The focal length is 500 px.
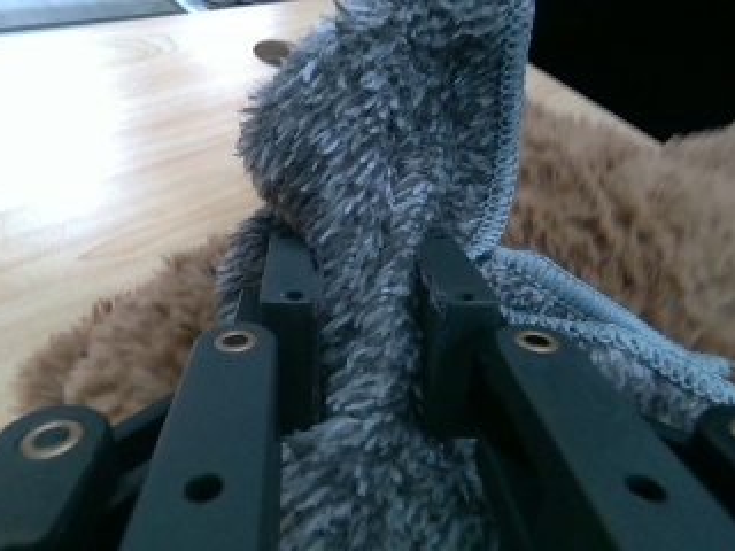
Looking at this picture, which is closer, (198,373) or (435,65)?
(198,373)

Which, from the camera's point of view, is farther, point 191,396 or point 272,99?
point 272,99

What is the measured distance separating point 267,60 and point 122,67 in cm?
11.2

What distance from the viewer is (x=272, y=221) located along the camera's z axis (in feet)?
0.355

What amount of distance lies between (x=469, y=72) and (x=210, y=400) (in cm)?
8.5

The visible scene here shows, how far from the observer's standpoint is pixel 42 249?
8.86 inches

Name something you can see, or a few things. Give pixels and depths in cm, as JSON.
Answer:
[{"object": "cloth", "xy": [391, 148], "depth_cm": 10.1}]

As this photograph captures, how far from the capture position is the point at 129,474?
0.207 feet

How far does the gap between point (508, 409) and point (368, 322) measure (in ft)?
0.108

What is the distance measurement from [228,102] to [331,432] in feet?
1.022

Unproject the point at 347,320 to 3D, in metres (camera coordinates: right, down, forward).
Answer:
(-0.004, 0.009, 0.095)

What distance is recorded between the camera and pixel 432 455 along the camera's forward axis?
92 millimetres

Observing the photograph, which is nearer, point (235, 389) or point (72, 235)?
point (235, 389)

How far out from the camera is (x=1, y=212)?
9.12 inches

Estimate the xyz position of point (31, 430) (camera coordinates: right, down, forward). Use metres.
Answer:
(-0.041, 0.019, 0.057)

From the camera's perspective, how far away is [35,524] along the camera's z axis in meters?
0.045

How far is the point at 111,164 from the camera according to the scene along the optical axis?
27.4cm

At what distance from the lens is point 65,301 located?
211 mm
